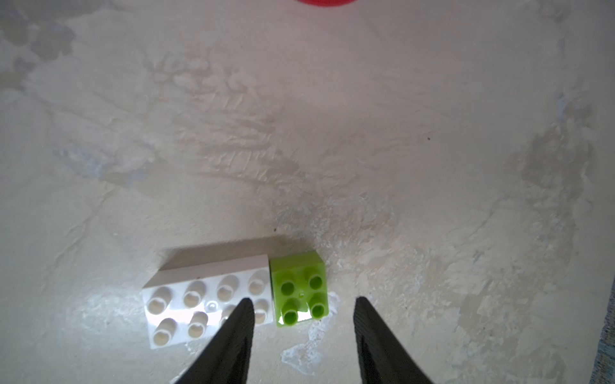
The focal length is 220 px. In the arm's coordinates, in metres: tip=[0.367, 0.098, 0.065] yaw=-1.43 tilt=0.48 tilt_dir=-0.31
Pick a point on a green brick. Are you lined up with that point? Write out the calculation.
Green brick: at (298, 276)
Where the gripper would land: (294, 283)
Gap right in the image ≈ 0.002 m
Gap up in the image ≈ 0.003 m
Image right, in the arm's axes = (cos(yaw), sin(yaw)) = (cos(-1.43), sin(-1.43)) = (0.140, -0.990)
Image up, in the arm's axes = (-sin(yaw), cos(yaw)) = (0.990, 0.140)
Move = gap right × image right + gap up × image up = 0.002 × (0.140, -0.990) + 0.003 × (0.990, 0.140) = (0.003, -0.002) m
Target = tip + move = (0.367, 0.098) + (0.003, -0.002) = (0.370, 0.096) m
Distance to move = √(0.003² + (-0.002)²) = 0.004 m
Lined up (within 0.02 m)? 0.004 < 0.02, so yes
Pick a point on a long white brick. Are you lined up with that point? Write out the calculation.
Long white brick: at (199, 299)
Where the gripper would land: (294, 283)
Gap right in the image ≈ -0.050 m
Gap up in the image ≈ -0.005 m
Image right, in the arm's axes = (cos(yaw), sin(yaw)) = (cos(-1.43), sin(-1.43)) = (0.140, -0.990)
Image up, in the arm's axes = (-sin(yaw), cos(yaw)) = (0.990, 0.140)
Move = gap right × image right + gap up × image up = -0.050 × (0.140, -0.990) + (-0.005) × (0.990, 0.140) = (-0.012, 0.049) m
Target = tip + move = (0.367, 0.098) + (-0.012, 0.049) = (0.355, 0.147) m
Distance to move = √((-0.012)² + 0.049²) = 0.050 m
Lined up (within 0.02 m)? 0.050 ≥ 0.02, so no
